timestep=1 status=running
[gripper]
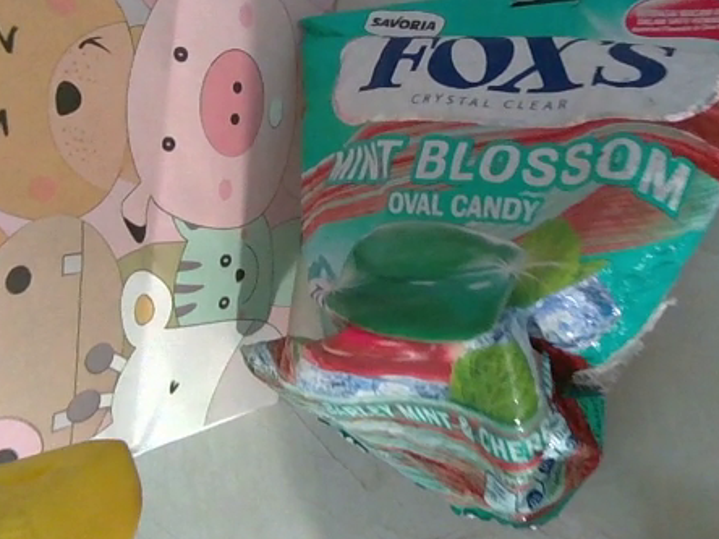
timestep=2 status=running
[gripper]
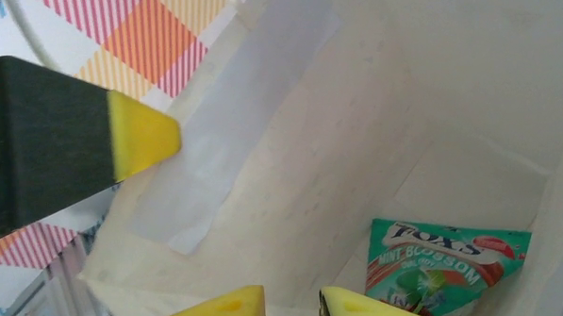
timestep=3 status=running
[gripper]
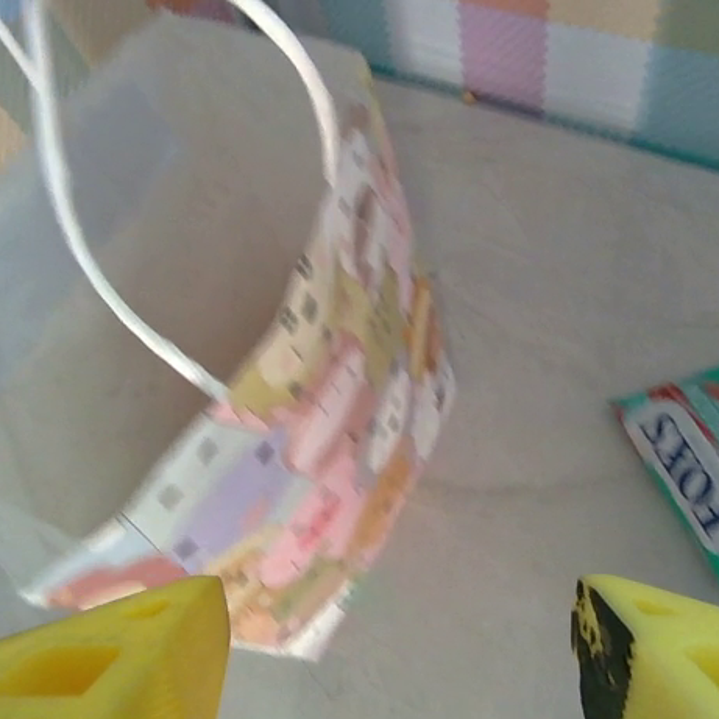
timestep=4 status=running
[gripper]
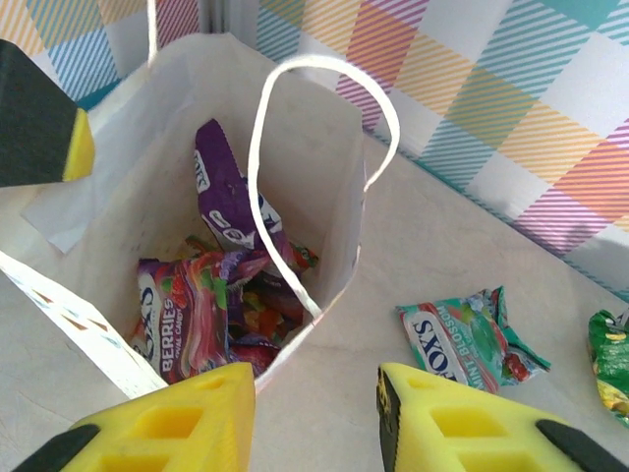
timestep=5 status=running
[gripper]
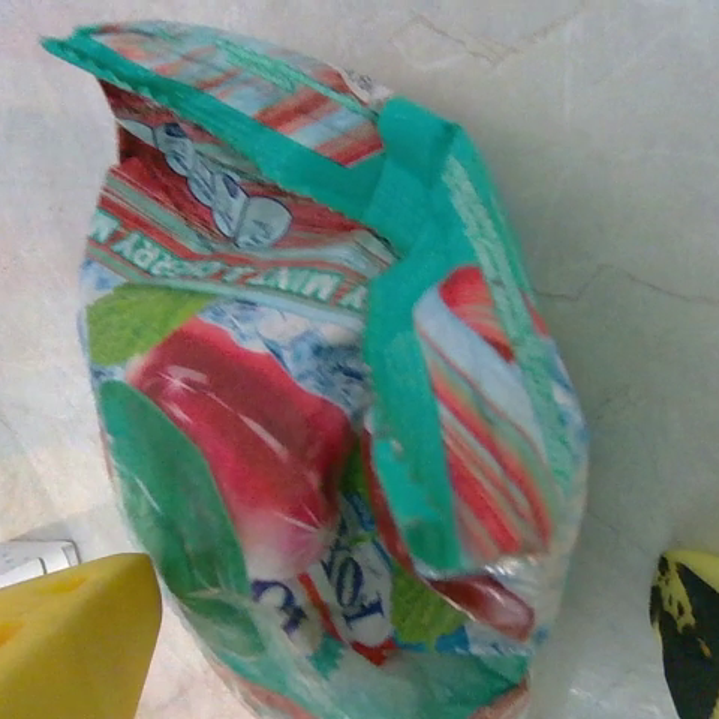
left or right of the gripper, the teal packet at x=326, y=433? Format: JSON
{"answer": "left"}
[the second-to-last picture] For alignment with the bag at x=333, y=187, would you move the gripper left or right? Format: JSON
{"answer": "right"}
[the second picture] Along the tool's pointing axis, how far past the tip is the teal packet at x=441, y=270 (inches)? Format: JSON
{"answer_in": 6.7}
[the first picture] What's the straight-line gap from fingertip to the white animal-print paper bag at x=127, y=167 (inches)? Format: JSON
{"answer_in": 4.3}
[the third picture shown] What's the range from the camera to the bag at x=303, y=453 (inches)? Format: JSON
{"answer_in": 8.4}
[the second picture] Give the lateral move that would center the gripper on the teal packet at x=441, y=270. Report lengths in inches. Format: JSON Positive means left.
{"left_in": -5.0}
